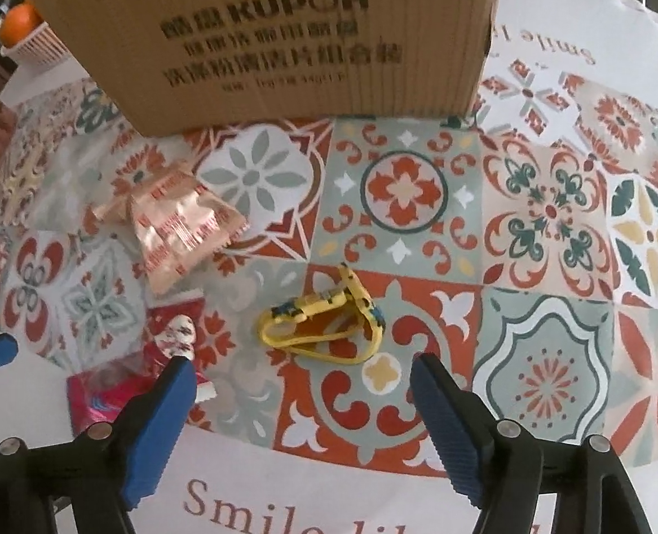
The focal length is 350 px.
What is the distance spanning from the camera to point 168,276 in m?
0.176

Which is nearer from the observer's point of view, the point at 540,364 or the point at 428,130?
the point at 540,364

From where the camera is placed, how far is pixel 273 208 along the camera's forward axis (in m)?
0.198

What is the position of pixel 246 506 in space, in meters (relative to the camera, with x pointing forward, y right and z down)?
(0.150, -0.041, 0.129)

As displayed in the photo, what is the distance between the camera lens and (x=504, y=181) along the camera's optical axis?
186 millimetres

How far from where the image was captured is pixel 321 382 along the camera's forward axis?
16.7 cm

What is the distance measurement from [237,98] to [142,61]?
0.210ft

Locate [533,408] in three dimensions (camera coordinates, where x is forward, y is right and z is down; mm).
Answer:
(148, 108, 73)

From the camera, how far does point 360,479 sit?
0.150 m

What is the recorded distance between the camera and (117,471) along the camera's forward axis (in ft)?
0.190

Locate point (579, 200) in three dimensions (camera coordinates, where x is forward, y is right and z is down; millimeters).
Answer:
(175, 159, -41)

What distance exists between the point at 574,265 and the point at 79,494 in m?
0.233

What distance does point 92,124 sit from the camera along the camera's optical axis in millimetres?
254

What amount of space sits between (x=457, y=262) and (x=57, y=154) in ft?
1.177

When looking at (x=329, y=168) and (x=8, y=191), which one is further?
(x=8, y=191)

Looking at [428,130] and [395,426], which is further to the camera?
[428,130]

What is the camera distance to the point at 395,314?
0.172m

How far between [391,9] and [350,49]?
0.033 m

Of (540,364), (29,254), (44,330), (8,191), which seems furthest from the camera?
(8,191)

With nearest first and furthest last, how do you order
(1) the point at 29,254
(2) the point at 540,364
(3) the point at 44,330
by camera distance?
(2) the point at 540,364 → (3) the point at 44,330 → (1) the point at 29,254

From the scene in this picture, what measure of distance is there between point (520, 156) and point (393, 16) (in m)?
0.119

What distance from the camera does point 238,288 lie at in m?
0.187

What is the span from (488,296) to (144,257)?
7.29 inches
